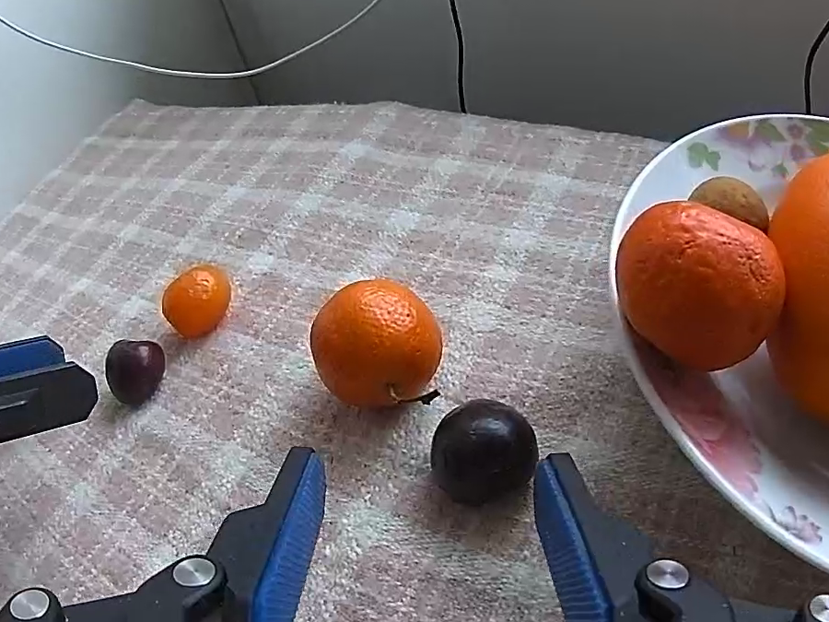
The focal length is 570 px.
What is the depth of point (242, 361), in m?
0.19
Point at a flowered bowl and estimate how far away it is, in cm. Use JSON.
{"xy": [799, 477], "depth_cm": 10.8}
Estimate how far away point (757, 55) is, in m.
0.28
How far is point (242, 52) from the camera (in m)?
0.50
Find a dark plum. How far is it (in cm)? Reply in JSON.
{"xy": [483, 452], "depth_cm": 13.4}
